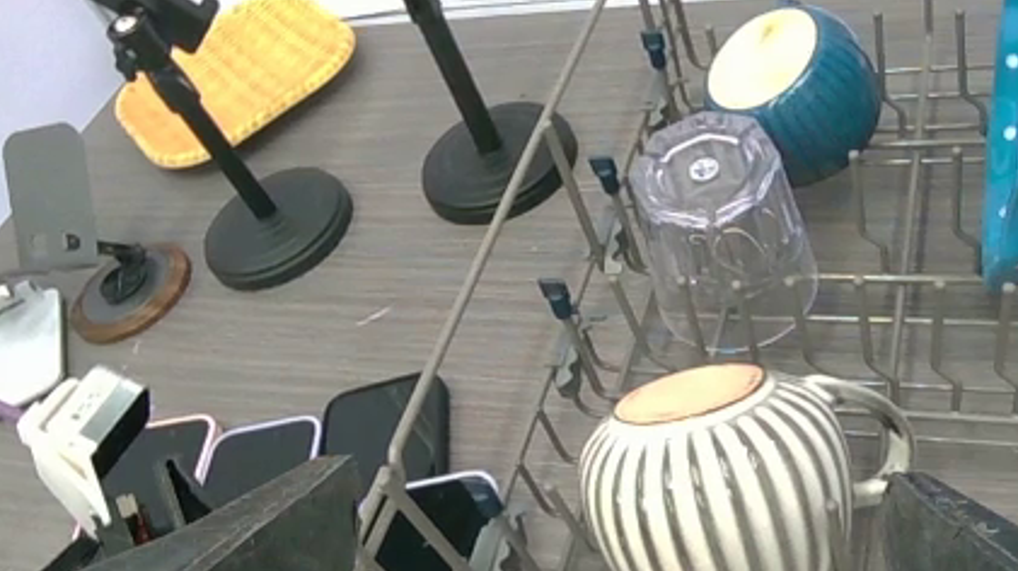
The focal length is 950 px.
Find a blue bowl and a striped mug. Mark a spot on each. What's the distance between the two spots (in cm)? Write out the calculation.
Blue bowl: pixel (791, 68), depth ~ 45.4 cm
Striped mug: pixel (716, 468), depth ~ 31.3 cm
Difference across the image ~ 18.5 cm
Depth difference = 45.4 - 31.3 = 14.1 cm
Distance = sqrt(difference across the image**2 + depth difference**2) = sqrt(18.5**2 + 14.1**2) = 23.3 cm
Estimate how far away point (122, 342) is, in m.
0.66
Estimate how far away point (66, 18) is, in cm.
90.9
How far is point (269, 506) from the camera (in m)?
0.12
